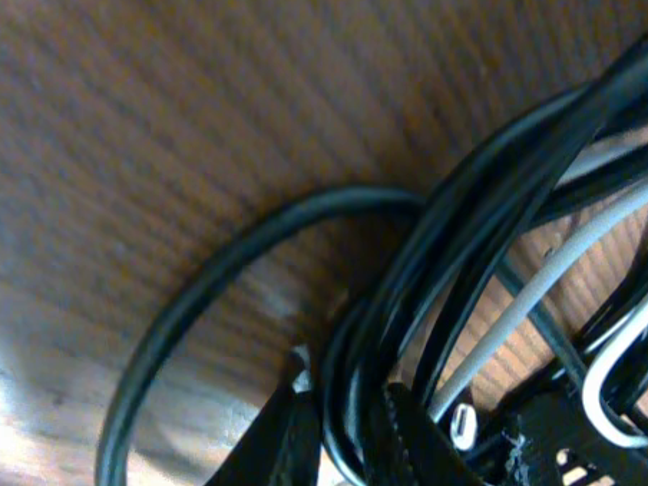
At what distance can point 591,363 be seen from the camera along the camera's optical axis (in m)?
0.14

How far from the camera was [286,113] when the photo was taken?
6.1 centimetres

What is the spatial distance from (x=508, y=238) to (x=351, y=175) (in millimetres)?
32

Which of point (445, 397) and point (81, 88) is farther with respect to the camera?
point (445, 397)

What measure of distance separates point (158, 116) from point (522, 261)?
0.264 feet

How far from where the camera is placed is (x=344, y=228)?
76mm

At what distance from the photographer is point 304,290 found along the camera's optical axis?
80mm

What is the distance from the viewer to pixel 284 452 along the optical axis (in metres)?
0.07

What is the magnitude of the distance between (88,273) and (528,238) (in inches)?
3.25

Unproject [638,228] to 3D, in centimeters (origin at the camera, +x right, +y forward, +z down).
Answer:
(8.0, 11.6, -0.4)

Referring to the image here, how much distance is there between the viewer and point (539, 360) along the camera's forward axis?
0.14 metres

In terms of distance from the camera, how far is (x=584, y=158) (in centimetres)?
8.7

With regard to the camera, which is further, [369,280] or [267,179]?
[369,280]

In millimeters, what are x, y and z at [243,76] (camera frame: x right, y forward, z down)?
(-10, 56, -20)

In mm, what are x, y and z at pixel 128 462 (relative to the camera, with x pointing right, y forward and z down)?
(-36, 87, 41)

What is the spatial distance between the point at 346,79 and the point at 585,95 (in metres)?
0.04

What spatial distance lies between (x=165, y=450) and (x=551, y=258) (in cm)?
8.7

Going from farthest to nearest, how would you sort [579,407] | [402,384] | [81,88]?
[579,407]
[402,384]
[81,88]

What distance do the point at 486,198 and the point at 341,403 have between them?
0.05 m

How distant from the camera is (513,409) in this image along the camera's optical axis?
138mm

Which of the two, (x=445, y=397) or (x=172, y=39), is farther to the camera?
(x=445, y=397)

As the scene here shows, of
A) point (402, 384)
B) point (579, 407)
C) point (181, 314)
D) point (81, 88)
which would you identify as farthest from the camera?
point (579, 407)

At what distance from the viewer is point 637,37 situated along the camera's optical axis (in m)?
0.08
